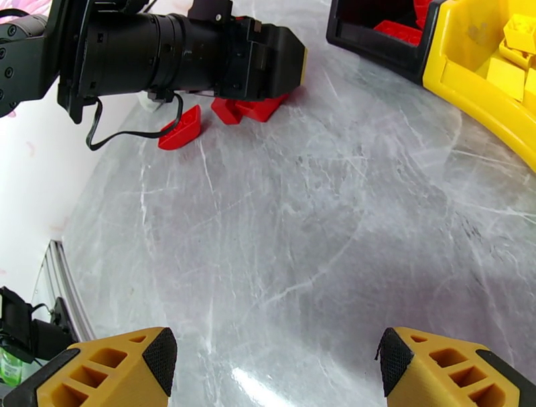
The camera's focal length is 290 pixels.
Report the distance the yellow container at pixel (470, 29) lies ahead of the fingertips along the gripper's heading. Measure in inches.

4.9 inches

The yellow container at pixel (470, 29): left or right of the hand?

Right

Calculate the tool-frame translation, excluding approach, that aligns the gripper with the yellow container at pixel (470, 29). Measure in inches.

Right by 5.7 inches, then up by 5.5 inches

